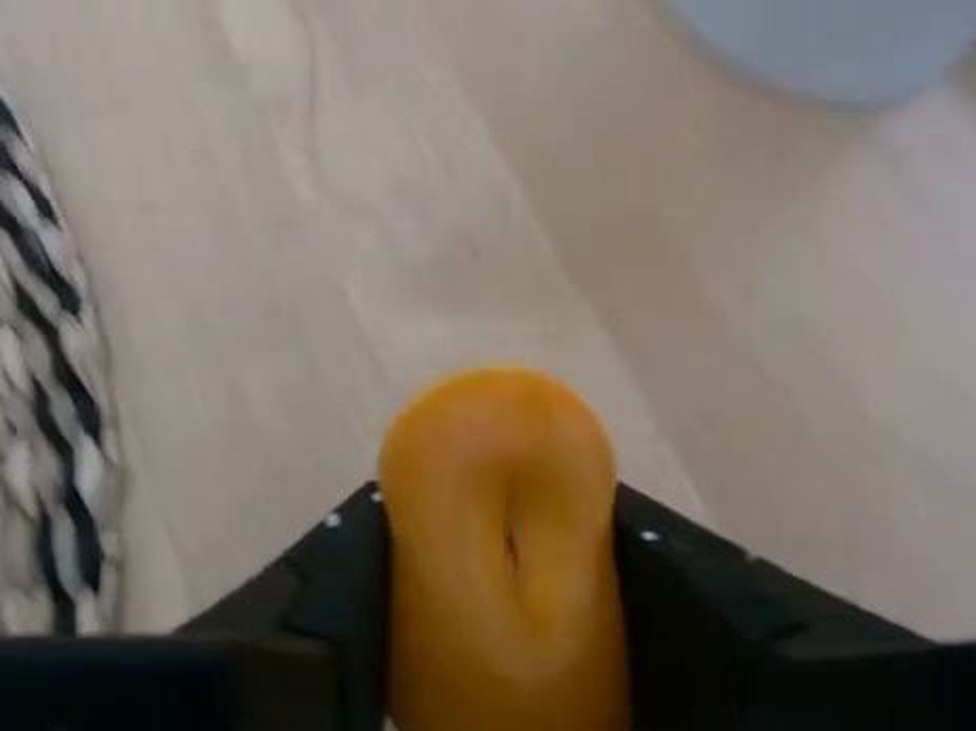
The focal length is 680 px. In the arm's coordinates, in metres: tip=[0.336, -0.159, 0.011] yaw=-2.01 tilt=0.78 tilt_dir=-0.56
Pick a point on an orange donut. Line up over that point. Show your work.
Orange donut: at (500, 550)
Where the gripper would land: (492, 503)
Gap right in the image: about -0.004 m
Gap up in the image: about -0.011 m
Image right, in the arm's axes = (cos(yaw), sin(yaw)) = (cos(-2.01), sin(-2.01)) = (-0.425, -0.905)
Image up, in the arm's axes = (-sin(yaw), cos(yaw)) = (0.905, -0.425)
Move = gap right * image right + gap up * image up = -0.004 * (-0.425, -0.905) + (-0.011) * (0.905, -0.425) = (-0.008, 0.008) m
Goal = tip + move = (0.336, -0.159) + (-0.008, 0.008) = (0.328, -0.151) m
Distance to move = sqrt((-0.008)^2 + 0.008^2) = 0.011 m
Already lined up (within 0.02 m)? 0.011 < 0.02, so yes
